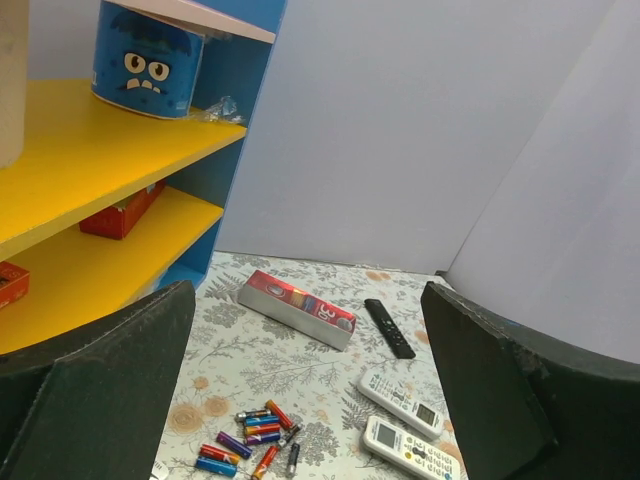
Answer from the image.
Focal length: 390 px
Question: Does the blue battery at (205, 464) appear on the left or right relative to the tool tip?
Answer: left

